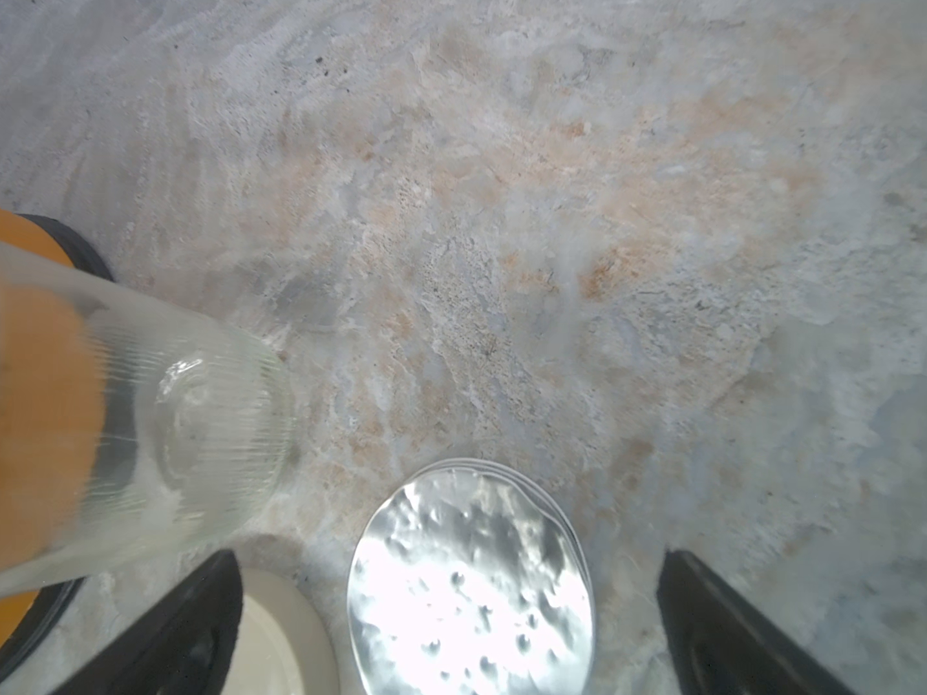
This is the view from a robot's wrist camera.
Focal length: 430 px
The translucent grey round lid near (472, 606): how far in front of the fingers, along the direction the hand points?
~2.7 cm.
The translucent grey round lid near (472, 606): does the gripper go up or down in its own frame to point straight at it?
Down.
